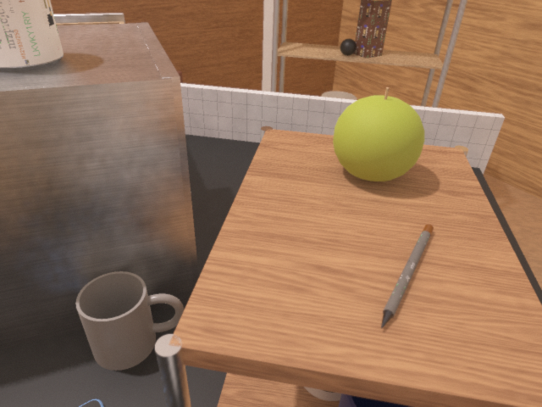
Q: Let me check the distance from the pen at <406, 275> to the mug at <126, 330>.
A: Roughly 0.289 metres.
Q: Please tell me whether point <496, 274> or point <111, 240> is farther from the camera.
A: The farther one is point <111, 240>.
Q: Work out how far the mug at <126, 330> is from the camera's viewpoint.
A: 0.408 metres from the camera.
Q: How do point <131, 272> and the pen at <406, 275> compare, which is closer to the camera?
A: The closer one is the pen at <406, 275>.
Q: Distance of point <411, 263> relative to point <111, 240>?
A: 0.307 metres or so.
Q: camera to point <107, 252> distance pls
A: Maybe 0.432 metres.
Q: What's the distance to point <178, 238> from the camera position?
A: Estimated at 0.456 metres.
